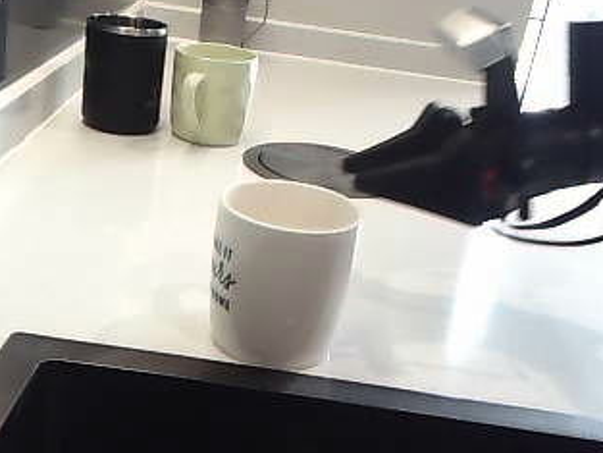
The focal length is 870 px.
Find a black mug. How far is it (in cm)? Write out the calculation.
Location: (122, 74)
Edge pixels: (83, 71), (162, 78)
Span in pixels = sqrt((162 - 83)^2 + (78 - 71)^2) = 79 px
Actual span: about 8.0 cm
Distance = focal length * actual span / span in pixels = 870 * 8.0 / 79 = 88.1 cm
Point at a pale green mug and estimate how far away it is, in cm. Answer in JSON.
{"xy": [212, 93], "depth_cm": 87.3}
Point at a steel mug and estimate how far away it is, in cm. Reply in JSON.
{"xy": [232, 8], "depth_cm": 129.3}
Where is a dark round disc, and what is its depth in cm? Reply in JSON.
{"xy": [299, 162], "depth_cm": 88.7}
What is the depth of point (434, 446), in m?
0.481
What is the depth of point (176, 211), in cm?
74.0
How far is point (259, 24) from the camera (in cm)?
135.9
